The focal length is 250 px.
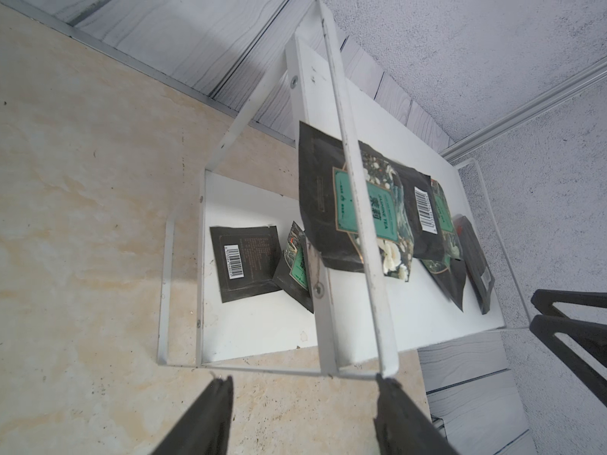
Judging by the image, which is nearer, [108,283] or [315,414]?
[108,283]

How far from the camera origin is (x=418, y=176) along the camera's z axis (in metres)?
0.219

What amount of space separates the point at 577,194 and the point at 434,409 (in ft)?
2.126

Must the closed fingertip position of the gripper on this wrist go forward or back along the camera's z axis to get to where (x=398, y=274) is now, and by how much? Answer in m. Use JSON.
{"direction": "forward", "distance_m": 0.062}

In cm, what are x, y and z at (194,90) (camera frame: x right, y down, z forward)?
(-21.5, -25.1, 50.8)

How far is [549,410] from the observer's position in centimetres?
59.0

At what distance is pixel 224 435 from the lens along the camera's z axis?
0.081m

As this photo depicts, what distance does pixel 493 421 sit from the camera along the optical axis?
2.146 ft

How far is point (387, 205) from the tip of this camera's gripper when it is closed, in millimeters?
113

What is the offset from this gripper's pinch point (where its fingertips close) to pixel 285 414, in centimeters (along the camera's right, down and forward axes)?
(-2.9, 25.2, 33.7)

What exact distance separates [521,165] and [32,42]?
1.023 metres

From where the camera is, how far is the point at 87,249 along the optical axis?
12.85 inches

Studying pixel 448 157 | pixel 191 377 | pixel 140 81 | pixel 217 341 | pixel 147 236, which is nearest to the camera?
pixel 217 341

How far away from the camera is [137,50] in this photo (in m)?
0.433

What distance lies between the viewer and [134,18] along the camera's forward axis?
1.275ft

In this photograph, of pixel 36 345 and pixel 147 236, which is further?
pixel 147 236

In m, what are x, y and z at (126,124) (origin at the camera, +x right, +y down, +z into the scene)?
(-0.287, -0.155, 0.413)

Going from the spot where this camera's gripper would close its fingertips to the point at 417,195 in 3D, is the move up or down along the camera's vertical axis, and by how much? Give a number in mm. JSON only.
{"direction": "up", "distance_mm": 78}

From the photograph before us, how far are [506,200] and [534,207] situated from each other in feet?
0.198

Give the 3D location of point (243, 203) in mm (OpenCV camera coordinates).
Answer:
(-75, -26, 317)

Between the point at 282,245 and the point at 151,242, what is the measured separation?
0.210 m

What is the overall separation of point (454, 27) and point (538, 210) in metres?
0.466

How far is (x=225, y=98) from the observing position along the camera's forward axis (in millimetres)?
530

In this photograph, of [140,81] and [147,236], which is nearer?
[147,236]

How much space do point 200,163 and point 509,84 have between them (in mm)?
725

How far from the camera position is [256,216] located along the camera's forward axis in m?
0.322

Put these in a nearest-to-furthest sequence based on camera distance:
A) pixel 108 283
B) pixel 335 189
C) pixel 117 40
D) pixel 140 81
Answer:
pixel 335 189, pixel 108 283, pixel 117 40, pixel 140 81
